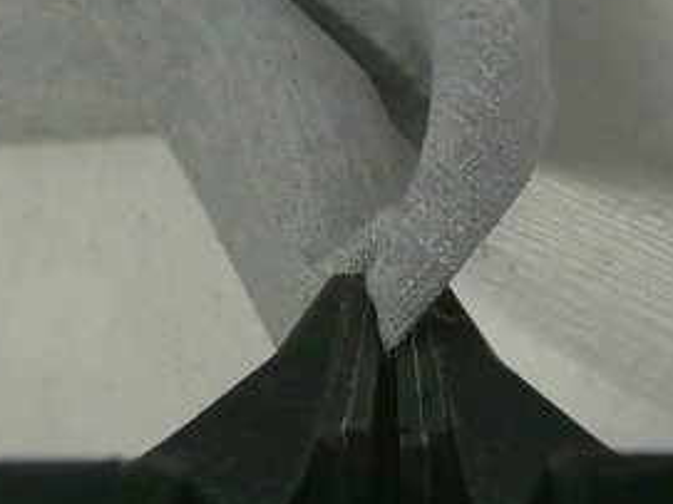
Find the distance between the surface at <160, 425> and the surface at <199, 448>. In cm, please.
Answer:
26.0 cm
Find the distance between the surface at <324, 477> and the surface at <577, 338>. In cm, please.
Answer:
18.7 cm
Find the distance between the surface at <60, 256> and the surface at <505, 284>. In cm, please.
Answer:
16.2 cm
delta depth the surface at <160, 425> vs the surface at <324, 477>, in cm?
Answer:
25.9 cm
